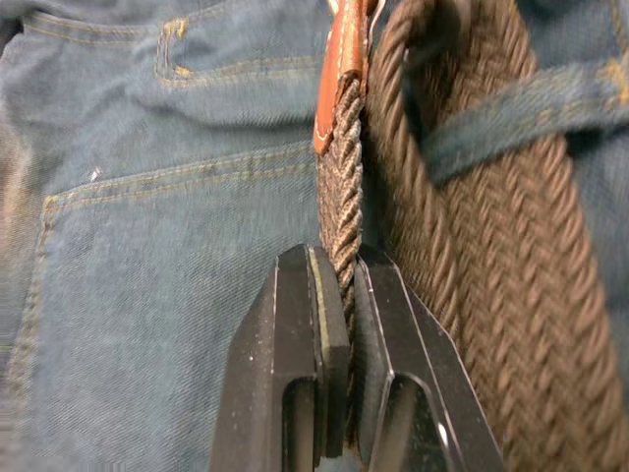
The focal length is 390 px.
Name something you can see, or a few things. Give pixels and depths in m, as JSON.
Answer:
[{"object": "belt", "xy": [492, 236], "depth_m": 0.097}]

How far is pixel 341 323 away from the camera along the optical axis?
64 mm

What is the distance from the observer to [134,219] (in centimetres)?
17.0

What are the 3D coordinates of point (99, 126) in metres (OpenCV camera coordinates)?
(-0.108, -0.055, 0.198)

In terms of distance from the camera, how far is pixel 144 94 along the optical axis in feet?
0.603

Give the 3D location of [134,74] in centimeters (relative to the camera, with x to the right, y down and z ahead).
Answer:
(-8.8, -7.9, 19.2)

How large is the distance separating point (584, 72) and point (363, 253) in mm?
75

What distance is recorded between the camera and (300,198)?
135 mm

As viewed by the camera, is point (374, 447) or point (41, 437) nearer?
point (374, 447)

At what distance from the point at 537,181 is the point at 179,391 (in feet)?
0.431

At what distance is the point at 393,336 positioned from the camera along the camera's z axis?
61 mm

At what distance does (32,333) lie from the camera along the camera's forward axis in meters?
0.185

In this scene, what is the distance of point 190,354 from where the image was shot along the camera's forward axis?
14.0cm

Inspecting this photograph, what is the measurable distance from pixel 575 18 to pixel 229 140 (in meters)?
0.118

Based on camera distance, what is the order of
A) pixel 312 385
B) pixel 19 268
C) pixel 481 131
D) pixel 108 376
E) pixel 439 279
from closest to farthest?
1. pixel 312 385
2. pixel 439 279
3. pixel 481 131
4. pixel 108 376
5. pixel 19 268

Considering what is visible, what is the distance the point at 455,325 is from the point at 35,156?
0.234 meters

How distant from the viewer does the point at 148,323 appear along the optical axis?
15.3cm

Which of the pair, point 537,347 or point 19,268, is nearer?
point 537,347
